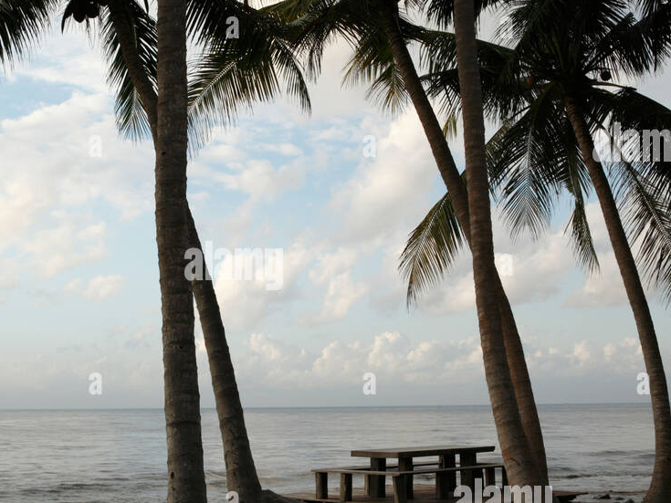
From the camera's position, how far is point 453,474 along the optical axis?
15.8 metres

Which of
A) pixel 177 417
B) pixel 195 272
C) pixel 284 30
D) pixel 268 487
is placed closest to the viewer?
pixel 177 417

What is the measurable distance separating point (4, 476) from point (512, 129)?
75.4ft

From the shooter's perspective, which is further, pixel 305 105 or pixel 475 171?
pixel 305 105

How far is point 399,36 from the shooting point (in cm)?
1317

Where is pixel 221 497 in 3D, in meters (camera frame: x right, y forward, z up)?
(-3.19, 23.15, -6.93)

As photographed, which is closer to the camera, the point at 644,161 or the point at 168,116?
the point at 168,116

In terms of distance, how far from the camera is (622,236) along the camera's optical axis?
1492 centimetres

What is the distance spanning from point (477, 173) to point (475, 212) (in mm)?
444

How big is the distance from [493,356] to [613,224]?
5879 millimetres

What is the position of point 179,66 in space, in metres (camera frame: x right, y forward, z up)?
(-1.37, 7.39, 1.62)

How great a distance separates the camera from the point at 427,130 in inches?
505

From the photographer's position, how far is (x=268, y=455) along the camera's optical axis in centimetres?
4226

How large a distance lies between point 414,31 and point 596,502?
1288 cm

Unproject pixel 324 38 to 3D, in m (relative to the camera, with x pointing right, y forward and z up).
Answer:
(-0.22, 14.75, 3.61)

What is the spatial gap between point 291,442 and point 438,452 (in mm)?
42236

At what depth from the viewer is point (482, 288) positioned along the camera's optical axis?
10.2m

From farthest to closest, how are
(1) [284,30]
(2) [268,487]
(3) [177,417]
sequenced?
(2) [268,487] → (1) [284,30] → (3) [177,417]

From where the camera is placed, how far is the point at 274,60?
568 inches

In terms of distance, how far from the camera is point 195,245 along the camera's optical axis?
10094mm

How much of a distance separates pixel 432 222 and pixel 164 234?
1023 cm

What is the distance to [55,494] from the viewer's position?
23.9m

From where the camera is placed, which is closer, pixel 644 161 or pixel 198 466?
pixel 198 466
